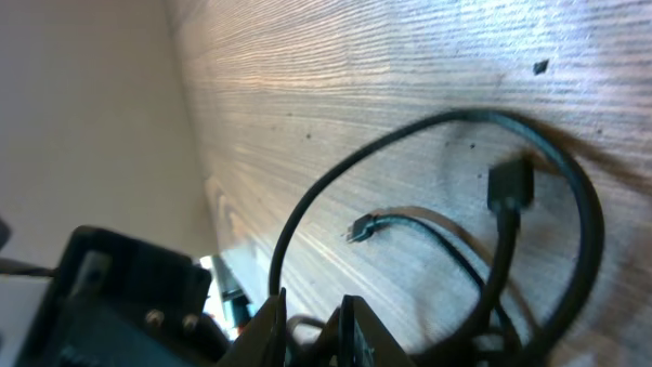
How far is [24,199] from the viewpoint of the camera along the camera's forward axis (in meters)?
0.64

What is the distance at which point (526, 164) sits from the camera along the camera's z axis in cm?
13.3

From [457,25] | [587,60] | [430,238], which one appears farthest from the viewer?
[430,238]

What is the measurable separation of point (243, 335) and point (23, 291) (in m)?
0.11

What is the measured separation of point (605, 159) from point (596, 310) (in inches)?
2.21

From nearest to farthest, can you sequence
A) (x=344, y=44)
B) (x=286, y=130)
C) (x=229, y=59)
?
1. (x=344, y=44)
2. (x=286, y=130)
3. (x=229, y=59)

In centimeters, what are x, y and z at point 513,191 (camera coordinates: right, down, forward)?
(7.0, 0.3, 13.2)

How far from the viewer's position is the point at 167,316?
14.8 centimetres

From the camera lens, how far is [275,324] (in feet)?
0.25

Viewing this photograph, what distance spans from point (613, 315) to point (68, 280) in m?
0.20

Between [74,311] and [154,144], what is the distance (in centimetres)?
67.6

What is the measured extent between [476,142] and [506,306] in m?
0.08

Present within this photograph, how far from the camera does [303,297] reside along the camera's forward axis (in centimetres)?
40.3

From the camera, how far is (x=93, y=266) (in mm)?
142

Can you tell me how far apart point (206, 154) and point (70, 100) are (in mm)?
261

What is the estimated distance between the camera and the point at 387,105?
0.20 metres

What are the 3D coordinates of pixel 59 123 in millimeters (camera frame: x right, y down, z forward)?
(-496, -111, 633)

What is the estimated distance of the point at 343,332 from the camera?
0.289 ft

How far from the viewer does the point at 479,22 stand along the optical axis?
13.8 centimetres

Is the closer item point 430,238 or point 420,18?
point 420,18

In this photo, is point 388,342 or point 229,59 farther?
point 229,59

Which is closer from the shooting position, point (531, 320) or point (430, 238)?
point (531, 320)

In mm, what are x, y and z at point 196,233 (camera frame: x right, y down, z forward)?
(-308, 119, 827)
